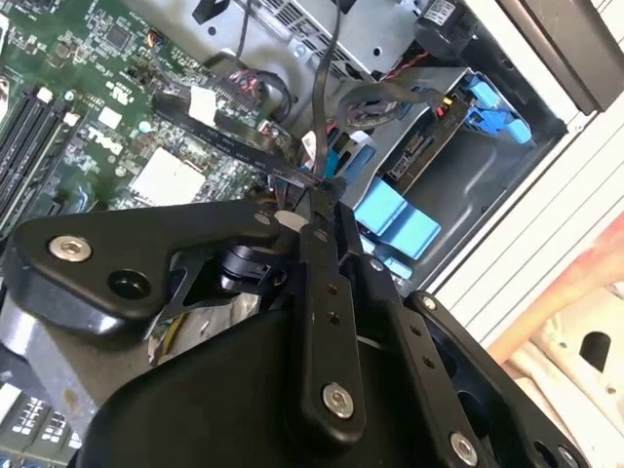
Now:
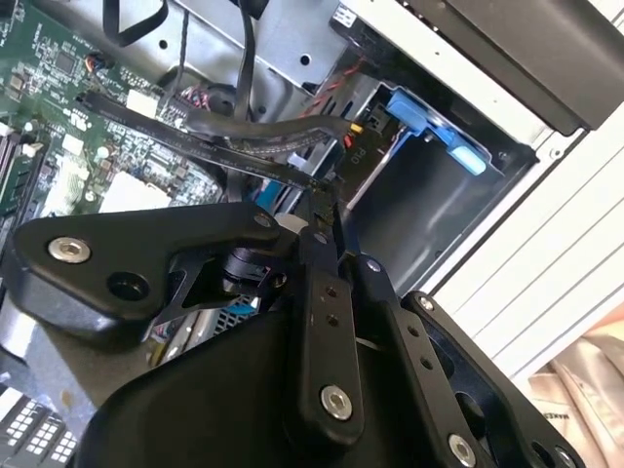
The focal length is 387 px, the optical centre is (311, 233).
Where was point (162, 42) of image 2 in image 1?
[211, 28]
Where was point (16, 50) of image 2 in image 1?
[66, 18]
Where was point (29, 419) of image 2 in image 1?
[37, 409]
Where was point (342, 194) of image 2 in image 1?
[422, 155]
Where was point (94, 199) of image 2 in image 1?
[123, 175]
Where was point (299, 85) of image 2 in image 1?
[369, 72]
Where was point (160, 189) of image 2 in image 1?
[195, 167]
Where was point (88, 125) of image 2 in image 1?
[130, 99]
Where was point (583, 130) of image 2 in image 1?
[596, 111]
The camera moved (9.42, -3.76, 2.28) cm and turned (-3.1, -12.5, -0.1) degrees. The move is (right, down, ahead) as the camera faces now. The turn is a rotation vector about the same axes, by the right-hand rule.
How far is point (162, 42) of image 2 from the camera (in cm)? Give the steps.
Match in image 1: (211, 28)
Lens distortion: small
With the camera's turn undone = (211, 28) rotated by (3.1, 12.5, 0.1) degrees = (296, 7)
Disparity in x = 296 - 162 = 134 px
Pixels from centre = 296 - 311 = -15 px
Depth = (focal length · move right - pixels from centre · move ahead) / disparity = (387 · 9.42 - (-15) · 2.28) / 134 = (3645.54 - (-34.2)) / 134 = 3679.74 / 134 = 27.5 cm
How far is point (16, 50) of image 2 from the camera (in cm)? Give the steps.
Match in image 1: (66, 18)
Lens distortion: small
With the camera's turn undone = (66, 18) rotated by (3.1, 12.5, 0.1) degrees = (166, 14)
Disparity in x = 166 - 16 = 150 px
Pixels from centre = 166 - 311 = -145 px
Depth = (focal length · move right - pixels from centre · move ahead) / disparity = (387 · 9.42 - (-145) · 2.28) / 150 = (3645.54 - (-330.6)) / 150 = 3976.14 / 150 = 26.5 cm
